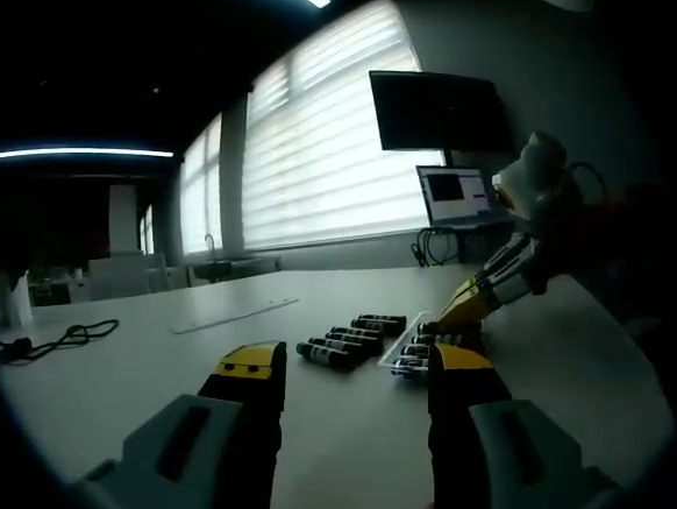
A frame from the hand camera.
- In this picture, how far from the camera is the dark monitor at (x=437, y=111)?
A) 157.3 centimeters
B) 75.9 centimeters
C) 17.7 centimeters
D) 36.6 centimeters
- B)
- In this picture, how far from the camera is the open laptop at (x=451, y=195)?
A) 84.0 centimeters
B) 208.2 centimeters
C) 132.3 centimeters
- A)
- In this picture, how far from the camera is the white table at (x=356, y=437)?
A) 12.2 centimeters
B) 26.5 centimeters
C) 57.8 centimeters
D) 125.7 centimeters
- A)
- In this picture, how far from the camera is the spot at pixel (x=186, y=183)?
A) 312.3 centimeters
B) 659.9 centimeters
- A)
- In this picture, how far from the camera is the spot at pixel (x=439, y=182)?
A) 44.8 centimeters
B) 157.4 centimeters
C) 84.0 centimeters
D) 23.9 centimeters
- C)
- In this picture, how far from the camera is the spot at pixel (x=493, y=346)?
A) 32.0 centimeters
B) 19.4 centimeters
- B)
